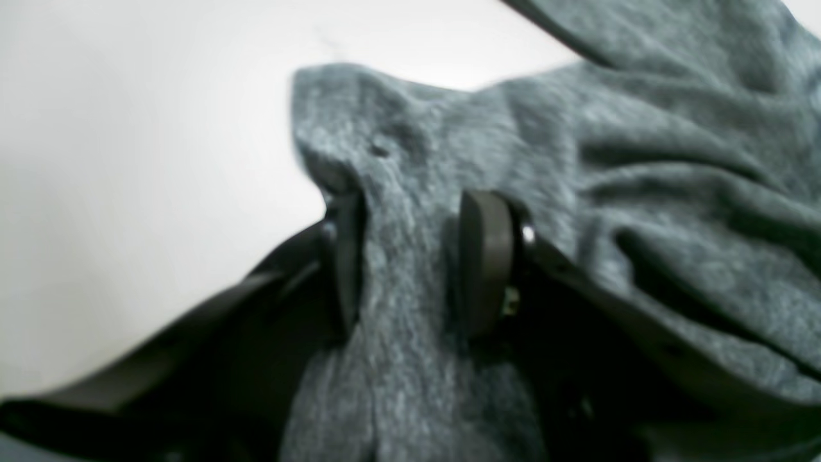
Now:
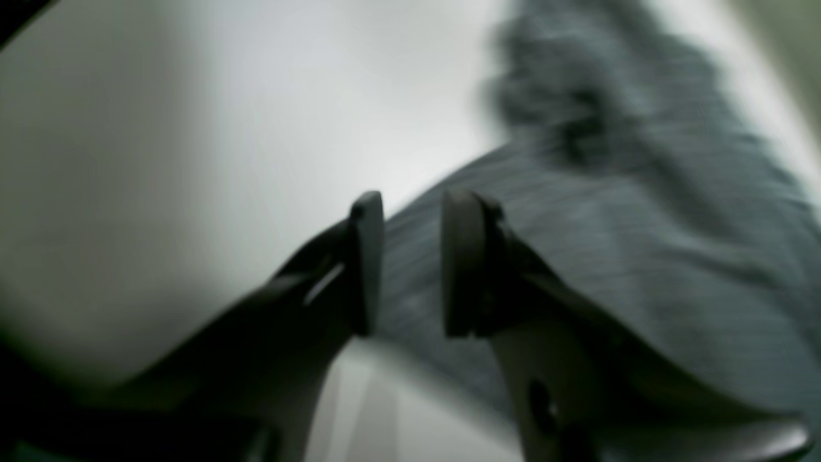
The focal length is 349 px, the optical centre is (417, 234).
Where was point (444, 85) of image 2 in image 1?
out of view
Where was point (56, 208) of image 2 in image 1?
out of view
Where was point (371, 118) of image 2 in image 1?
out of view
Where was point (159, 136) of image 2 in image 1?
out of view
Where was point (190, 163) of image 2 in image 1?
out of view
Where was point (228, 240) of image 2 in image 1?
out of view
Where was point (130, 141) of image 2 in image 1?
out of view
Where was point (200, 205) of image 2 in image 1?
out of view
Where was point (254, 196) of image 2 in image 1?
out of view
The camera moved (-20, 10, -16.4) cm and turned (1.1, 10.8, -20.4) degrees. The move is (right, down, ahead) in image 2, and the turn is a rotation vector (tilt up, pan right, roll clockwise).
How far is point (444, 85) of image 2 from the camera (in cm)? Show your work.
Same point in image 1: out of view, so can't triangulate
Depth ≈ 22.6 cm
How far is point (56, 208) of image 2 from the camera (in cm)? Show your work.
Same point in image 1: out of view, so can't triangulate
Depth ≈ 13.6 cm
